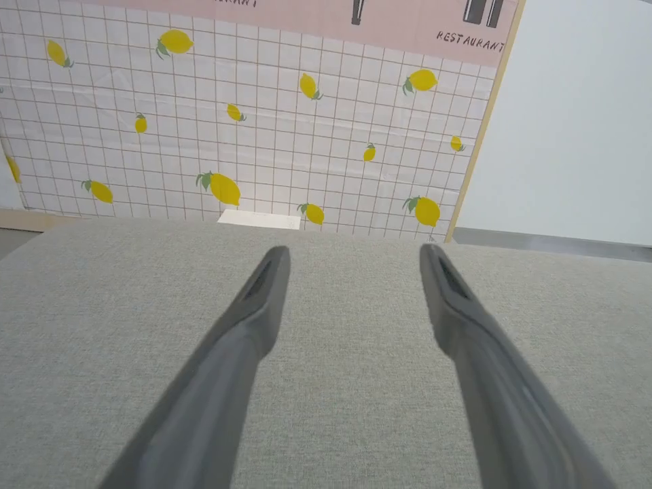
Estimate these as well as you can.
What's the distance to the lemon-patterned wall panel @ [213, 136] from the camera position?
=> Approx. 0.883 meters.
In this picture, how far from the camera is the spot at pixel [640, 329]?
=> Approx. 0.340 meters.
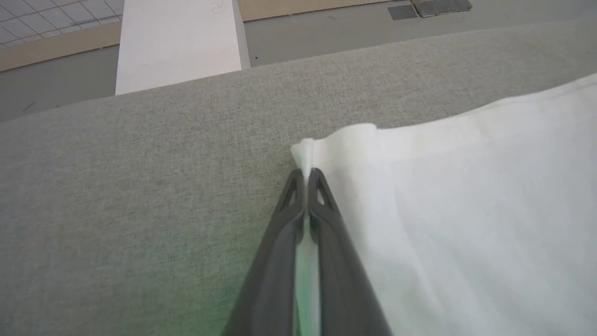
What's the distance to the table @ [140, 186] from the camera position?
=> Approx. 0.117 meters.
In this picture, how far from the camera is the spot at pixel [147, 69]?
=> Approx. 0.410 meters.
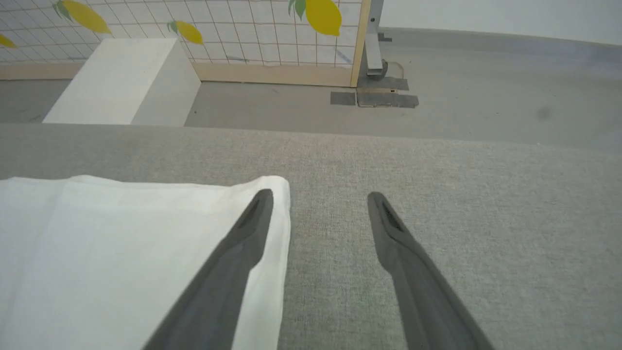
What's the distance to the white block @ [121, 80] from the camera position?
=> Approx. 0.541 meters.
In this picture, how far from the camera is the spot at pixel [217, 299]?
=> Approx. 0.061 meters.
